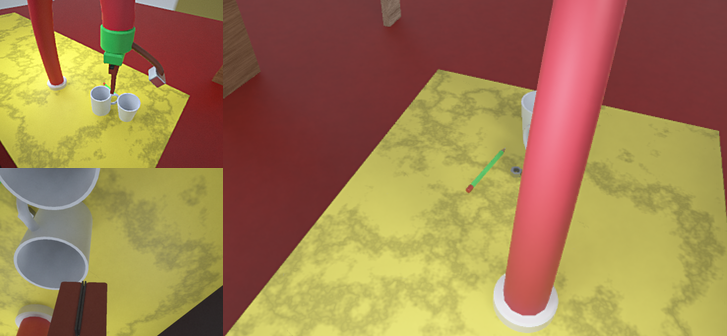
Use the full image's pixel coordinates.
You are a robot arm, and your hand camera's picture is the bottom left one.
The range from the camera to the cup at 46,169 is 20.3cm.
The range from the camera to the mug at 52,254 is 27.1cm.
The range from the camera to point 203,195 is 26.2cm.
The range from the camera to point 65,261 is 26.7cm.
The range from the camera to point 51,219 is 20.8cm.
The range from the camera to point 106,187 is 25.1cm.
